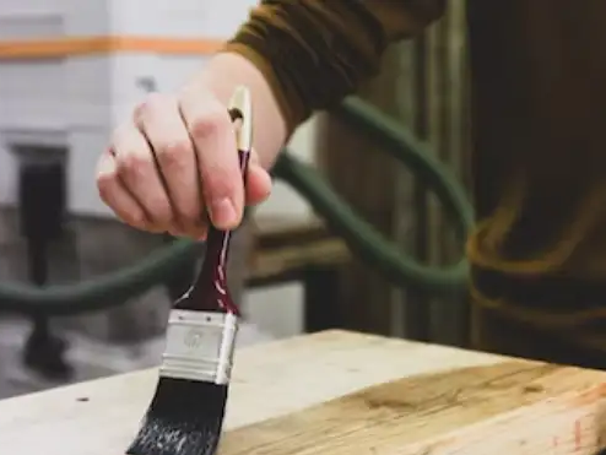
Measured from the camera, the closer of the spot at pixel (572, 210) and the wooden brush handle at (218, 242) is the wooden brush handle at (218, 242).
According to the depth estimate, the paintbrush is 0.98 meters from the camera.
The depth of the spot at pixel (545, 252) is 1.30 meters.
